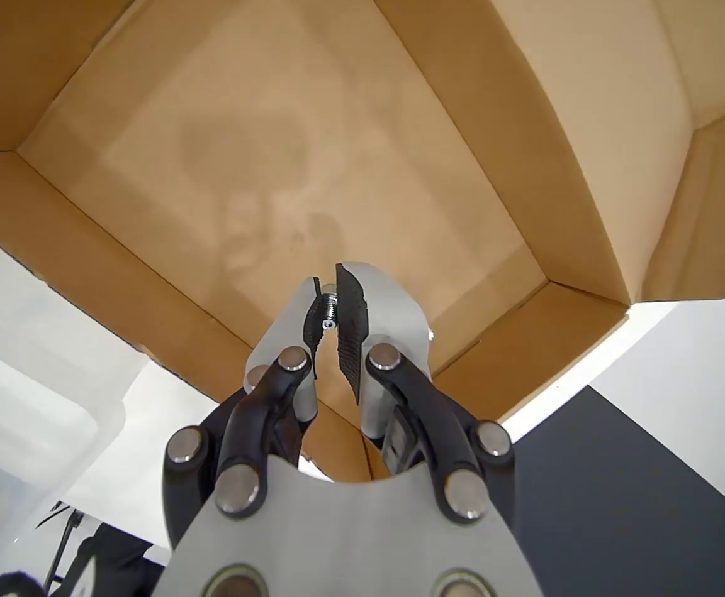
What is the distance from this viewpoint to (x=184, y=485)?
6.3 cm

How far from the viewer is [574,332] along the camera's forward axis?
0.201 meters

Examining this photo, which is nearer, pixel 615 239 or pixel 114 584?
pixel 615 239

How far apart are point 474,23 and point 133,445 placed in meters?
0.354

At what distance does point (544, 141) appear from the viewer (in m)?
0.144

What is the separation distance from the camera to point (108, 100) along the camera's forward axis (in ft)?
0.482

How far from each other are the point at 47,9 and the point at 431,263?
0.234m

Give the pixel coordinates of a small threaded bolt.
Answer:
(328, 314)

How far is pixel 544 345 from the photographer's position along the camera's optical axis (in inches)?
8.21

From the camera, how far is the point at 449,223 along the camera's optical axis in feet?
0.684

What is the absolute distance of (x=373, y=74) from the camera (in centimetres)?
16.5

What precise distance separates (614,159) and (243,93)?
20.8 cm

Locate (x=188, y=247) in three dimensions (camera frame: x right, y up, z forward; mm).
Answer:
(-110, 31, 183)

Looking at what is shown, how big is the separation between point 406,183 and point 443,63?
0.067 metres

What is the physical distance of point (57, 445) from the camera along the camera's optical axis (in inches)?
8.91

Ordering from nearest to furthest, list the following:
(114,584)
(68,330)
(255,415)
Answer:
(255,415) → (68,330) → (114,584)

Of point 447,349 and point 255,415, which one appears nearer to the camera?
point 255,415

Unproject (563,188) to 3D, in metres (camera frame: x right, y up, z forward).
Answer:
(0.108, 0.059, 0.158)
